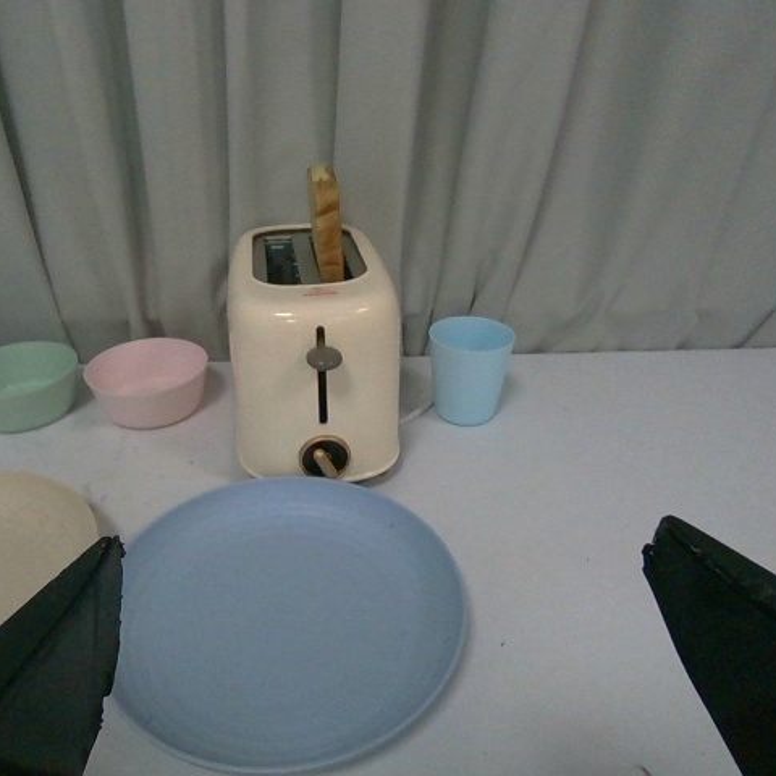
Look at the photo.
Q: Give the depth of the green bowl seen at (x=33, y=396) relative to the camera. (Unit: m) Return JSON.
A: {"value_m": 0.592}
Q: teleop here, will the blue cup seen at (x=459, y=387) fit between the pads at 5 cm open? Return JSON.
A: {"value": false}
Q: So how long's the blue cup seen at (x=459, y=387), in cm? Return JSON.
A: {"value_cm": 10.6}
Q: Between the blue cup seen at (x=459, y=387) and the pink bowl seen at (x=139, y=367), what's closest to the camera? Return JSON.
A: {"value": "blue cup"}
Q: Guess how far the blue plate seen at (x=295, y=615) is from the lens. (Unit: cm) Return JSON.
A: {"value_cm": 40.9}
